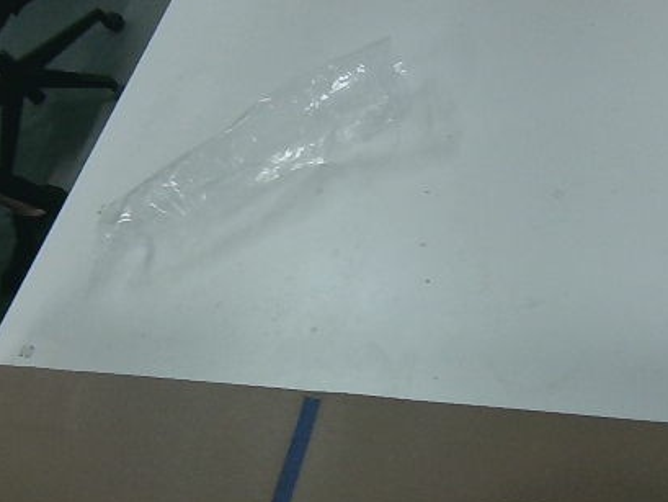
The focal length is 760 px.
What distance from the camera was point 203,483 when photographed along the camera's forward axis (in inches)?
14.96

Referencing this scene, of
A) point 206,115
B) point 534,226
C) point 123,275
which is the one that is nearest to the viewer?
point 534,226

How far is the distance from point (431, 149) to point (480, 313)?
14.9 cm

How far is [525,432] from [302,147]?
13.98 inches

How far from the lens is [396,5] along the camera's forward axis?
676 mm

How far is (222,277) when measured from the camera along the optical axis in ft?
1.94

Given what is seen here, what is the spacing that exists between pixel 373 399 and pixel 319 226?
0.763 ft

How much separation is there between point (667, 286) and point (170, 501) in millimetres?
298

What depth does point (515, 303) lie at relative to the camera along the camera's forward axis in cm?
46.5

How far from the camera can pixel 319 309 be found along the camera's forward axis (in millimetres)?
531

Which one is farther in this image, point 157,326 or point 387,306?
point 157,326

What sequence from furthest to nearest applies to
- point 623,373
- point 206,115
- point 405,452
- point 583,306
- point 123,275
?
point 206,115 → point 123,275 → point 583,306 → point 623,373 → point 405,452

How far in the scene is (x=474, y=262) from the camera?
1.624 feet

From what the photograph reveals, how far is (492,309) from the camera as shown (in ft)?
1.54

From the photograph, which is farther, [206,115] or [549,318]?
[206,115]

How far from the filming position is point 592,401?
410 millimetres

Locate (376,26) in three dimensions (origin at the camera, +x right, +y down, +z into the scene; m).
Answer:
(0.037, -0.193, 0.672)

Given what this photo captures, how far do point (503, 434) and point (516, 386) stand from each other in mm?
117

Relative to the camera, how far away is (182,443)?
399 millimetres

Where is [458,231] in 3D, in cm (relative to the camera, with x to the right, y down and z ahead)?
(8.5, -1.3, 51.5)

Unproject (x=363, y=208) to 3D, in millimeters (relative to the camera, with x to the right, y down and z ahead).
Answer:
(22, -31, 564)

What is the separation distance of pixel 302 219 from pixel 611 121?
23.3cm

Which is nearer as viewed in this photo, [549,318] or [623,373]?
[623,373]
